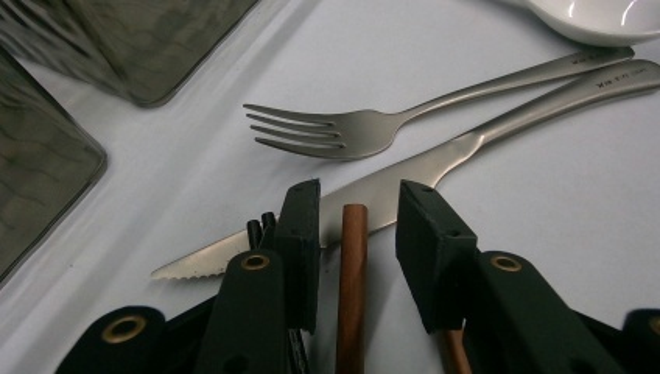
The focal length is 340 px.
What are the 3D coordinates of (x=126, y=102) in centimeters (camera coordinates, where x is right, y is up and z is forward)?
(-9.3, 3.9, 15.3)

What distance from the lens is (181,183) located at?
0.440 ft

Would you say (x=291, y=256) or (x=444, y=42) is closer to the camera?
(x=291, y=256)

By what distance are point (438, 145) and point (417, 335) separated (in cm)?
7.3

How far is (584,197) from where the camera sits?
5.23 inches

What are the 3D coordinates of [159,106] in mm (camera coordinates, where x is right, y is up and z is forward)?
(-77, 36, 151)

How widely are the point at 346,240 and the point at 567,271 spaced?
88 mm

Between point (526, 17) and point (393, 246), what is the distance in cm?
15.4

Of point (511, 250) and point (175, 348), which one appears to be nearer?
point (175, 348)

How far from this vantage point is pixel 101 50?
12.3cm

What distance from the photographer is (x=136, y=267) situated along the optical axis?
11.8 cm

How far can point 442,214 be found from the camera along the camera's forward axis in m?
0.076

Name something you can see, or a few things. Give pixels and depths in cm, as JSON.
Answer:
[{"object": "steel fork", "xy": [366, 128], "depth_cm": 14.4}, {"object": "brown chopstick", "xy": [352, 273], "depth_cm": 8.4}, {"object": "steel knife", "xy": [379, 200], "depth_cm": 12.6}]

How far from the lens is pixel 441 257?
0.069 m

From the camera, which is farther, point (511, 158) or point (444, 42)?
point (444, 42)

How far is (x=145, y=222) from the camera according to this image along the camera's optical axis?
0.126 m

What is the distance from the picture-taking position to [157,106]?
15.1cm

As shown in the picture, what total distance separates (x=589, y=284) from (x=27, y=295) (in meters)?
0.193
